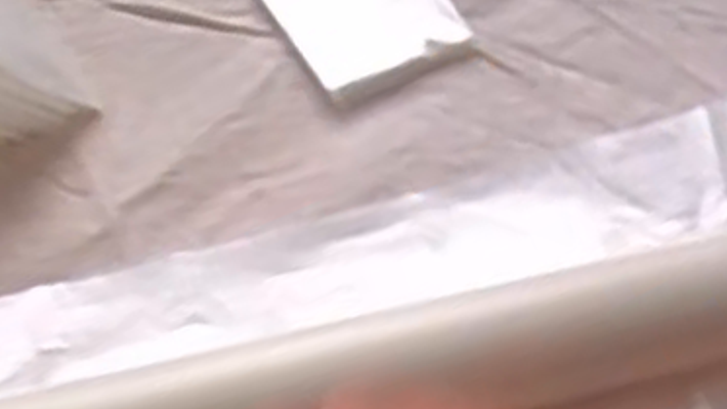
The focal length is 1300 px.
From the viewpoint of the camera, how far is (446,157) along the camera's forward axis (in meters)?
0.466

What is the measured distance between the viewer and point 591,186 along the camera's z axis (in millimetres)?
453

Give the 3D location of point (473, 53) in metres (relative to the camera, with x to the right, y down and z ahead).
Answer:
(0.042, -0.057, 0.492)

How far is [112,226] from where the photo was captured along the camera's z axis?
43.7 centimetres

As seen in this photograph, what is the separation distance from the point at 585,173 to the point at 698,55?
82 mm

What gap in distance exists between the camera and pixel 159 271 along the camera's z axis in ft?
1.382

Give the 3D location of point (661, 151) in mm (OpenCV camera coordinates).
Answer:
(105, -19, 459)

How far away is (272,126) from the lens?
470 millimetres

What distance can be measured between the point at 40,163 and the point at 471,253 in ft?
0.503

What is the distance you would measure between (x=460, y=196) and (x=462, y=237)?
19mm

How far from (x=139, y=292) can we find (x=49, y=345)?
32 millimetres

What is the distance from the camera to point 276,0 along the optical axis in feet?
1.640

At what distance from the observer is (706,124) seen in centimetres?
46.2

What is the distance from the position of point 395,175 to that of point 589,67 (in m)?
0.092

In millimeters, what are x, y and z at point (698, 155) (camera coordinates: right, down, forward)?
(117, -17, 458)

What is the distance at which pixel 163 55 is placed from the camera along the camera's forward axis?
0.487m

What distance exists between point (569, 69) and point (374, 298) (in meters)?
0.132

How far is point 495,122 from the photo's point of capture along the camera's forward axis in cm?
47.6
